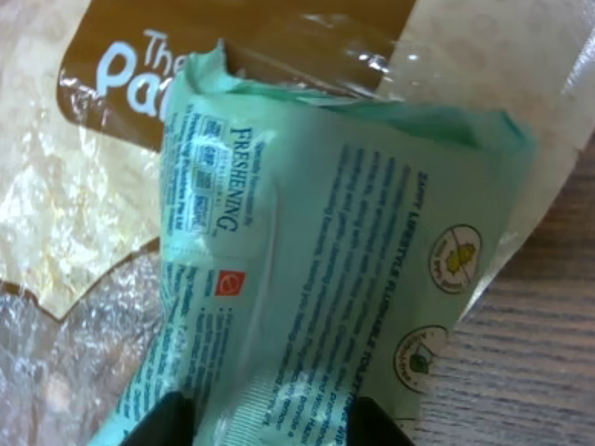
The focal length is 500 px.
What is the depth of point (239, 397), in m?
0.09
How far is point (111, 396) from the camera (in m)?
0.13
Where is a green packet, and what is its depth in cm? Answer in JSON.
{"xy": [339, 196], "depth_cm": 8.7}
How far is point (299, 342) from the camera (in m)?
0.09
